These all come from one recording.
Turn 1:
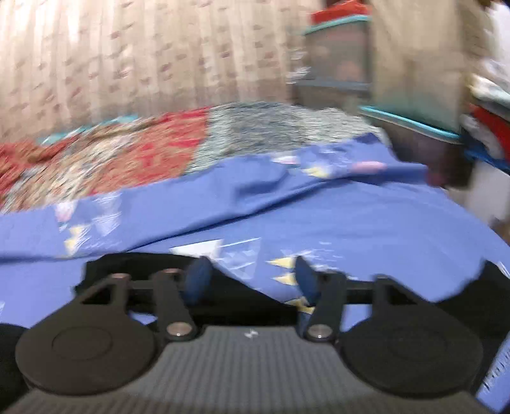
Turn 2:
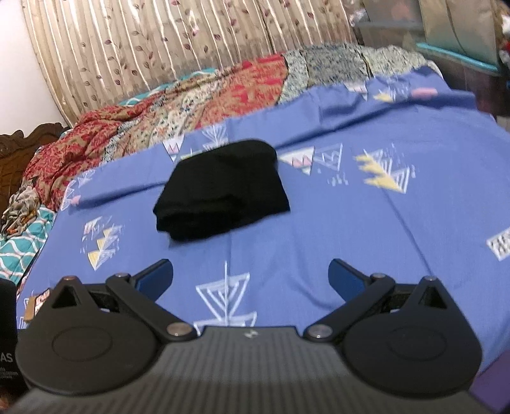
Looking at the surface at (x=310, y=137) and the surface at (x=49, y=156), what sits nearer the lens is the surface at (x=310, y=137).
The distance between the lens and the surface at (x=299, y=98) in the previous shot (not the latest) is 47.2 inches.
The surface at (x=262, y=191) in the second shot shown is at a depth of 14.8 inches.
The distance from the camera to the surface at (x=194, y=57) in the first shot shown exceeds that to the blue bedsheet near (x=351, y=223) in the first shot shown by 25.1 inches.
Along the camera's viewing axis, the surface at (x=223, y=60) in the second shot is 46.8 inches out.
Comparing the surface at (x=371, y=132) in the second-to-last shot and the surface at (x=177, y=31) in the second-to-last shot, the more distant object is the surface at (x=177, y=31) in the second-to-last shot.
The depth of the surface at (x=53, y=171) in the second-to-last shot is 24.8 inches.
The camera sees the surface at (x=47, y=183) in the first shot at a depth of 22.3 inches.
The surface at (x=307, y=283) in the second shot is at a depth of 10.2 inches.
